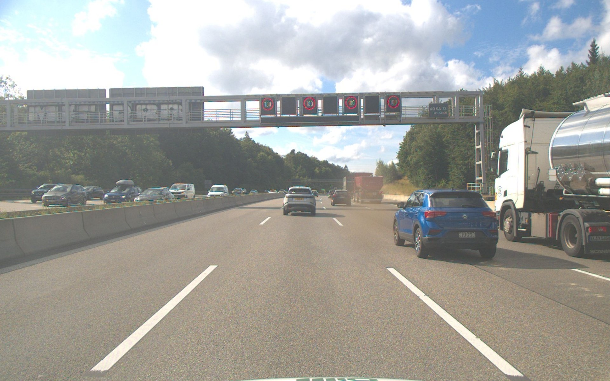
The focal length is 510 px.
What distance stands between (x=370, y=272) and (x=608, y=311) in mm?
4057

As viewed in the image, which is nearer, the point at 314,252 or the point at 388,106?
the point at 314,252

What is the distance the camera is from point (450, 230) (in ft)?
33.1

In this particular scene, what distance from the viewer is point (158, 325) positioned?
574 centimetres

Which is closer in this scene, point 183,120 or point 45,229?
point 45,229

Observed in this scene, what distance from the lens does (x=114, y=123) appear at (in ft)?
156

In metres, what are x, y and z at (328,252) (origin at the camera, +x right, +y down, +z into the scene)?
(0.47, 1.52, 12.63)

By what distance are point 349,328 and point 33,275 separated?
19.9 feet

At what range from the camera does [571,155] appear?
501 inches

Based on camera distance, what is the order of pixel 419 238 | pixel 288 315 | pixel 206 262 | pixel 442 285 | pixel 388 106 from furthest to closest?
1. pixel 388 106
2. pixel 419 238
3. pixel 206 262
4. pixel 442 285
5. pixel 288 315

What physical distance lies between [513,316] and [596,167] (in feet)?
23.8

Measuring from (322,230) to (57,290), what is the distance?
12.4 metres

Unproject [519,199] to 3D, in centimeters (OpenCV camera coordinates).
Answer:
(635, 35, 1554)

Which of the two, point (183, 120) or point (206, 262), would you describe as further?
point (183, 120)

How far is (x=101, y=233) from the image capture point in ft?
50.6

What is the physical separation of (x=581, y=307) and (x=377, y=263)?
453 centimetres

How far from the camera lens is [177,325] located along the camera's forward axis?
5772mm

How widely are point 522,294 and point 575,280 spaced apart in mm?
1888

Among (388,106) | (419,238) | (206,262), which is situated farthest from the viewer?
(388,106)

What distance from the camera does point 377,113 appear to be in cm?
4683

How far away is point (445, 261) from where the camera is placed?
34.1 feet

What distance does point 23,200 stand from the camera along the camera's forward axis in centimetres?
5114

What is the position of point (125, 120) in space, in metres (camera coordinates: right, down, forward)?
(-17.03, -5.87, 47.50)
